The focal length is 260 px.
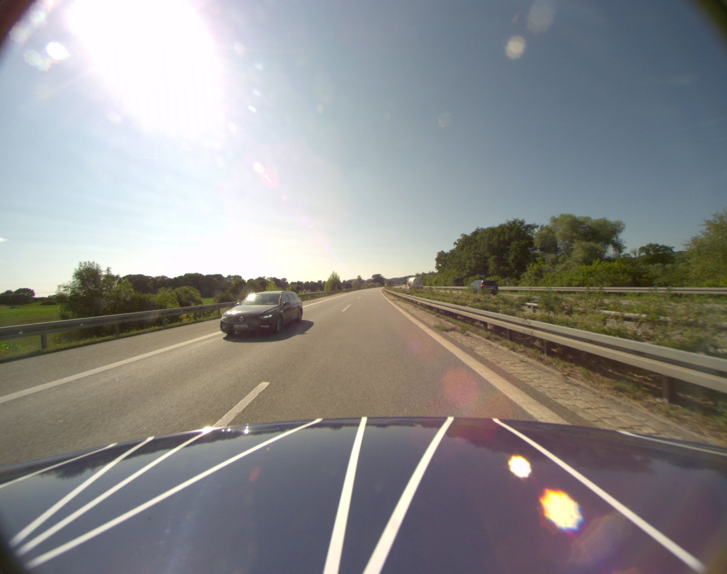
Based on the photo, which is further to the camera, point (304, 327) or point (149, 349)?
point (304, 327)

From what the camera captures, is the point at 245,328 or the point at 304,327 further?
the point at 304,327

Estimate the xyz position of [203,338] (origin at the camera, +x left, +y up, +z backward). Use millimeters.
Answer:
(5576, -1679, -8819)

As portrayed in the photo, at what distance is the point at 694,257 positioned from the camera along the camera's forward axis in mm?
23600

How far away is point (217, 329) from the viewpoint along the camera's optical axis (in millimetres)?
10661

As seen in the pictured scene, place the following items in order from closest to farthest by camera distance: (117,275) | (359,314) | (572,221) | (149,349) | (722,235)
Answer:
(149,349), (359,314), (722,235), (117,275), (572,221)

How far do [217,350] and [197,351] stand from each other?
48cm

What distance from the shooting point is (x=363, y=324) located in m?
11.1

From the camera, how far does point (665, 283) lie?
2035cm

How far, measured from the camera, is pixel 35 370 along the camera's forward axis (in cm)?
562

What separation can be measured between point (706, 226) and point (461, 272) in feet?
145

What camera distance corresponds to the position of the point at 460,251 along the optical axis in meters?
69.0

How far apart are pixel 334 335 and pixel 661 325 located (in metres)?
7.51

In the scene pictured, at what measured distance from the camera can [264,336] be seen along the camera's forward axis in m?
8.92

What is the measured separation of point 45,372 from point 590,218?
213ft

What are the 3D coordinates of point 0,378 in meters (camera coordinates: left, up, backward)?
(7.32, -1.78, -5.13)

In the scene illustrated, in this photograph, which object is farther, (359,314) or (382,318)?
(359,314)

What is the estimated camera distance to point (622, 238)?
146ft

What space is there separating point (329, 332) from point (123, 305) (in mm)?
34063

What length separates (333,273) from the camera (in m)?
75.7

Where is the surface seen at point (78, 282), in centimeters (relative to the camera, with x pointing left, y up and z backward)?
(3115, 78, -2772)

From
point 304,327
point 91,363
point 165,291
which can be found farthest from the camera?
point 165,291

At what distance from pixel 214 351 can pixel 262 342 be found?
4.68 feet
